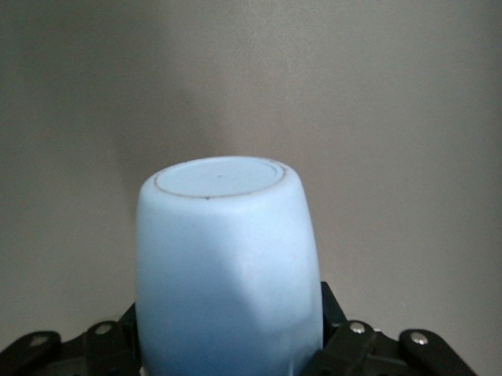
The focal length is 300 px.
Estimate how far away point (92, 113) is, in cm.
26.0
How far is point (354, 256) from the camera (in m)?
0.285
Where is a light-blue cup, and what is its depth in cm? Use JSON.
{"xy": [229, 305], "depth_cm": 10.6}
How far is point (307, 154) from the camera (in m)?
0.276
